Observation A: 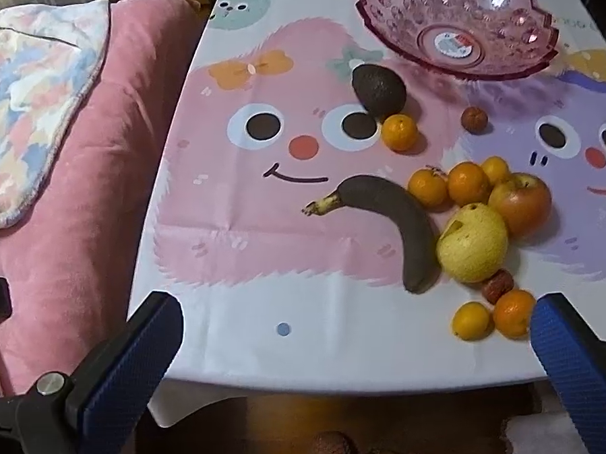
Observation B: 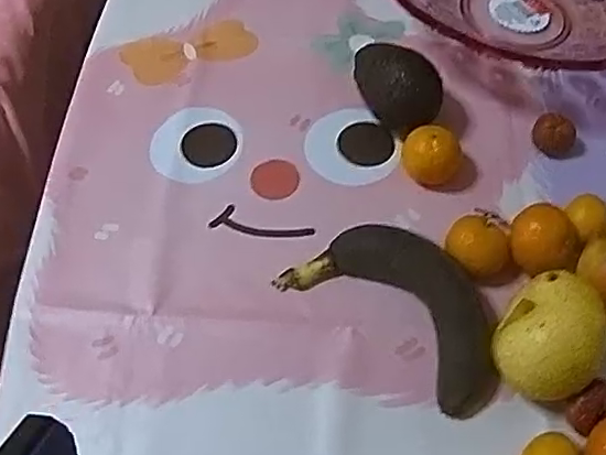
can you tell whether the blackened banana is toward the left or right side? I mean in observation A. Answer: right
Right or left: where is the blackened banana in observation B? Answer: right
